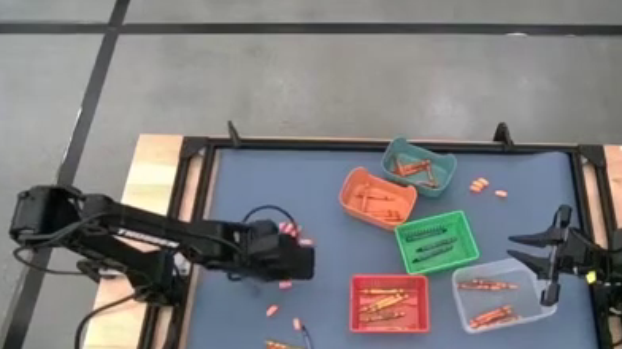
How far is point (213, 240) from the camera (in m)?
0.81
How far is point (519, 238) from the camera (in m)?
0.92
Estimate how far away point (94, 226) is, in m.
0.69
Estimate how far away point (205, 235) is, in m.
0.80
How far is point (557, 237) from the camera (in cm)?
90.1
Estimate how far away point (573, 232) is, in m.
0.84
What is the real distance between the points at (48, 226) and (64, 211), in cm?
3.9
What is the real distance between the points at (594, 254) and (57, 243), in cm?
83.8
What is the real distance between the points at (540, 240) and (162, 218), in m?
0.64
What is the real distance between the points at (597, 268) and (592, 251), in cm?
3.1
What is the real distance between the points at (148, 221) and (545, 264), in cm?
64.8
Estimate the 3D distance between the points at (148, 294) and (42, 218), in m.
0.27
